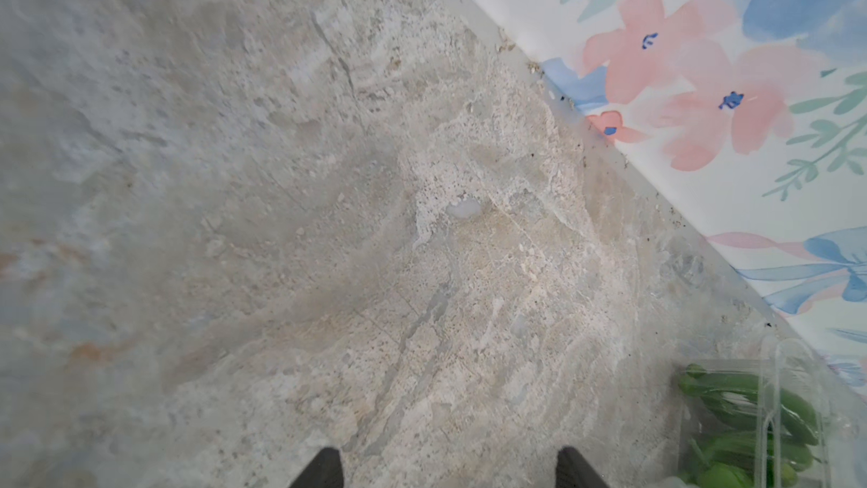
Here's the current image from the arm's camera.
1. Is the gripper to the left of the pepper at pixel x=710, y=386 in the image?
yes
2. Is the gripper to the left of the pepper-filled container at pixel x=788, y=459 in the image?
yes
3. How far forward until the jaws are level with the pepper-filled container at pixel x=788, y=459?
0.088 m
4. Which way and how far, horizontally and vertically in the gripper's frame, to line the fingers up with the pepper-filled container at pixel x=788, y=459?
0.218 m right and 0.125 m down
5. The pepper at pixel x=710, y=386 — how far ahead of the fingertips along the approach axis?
0.112 m
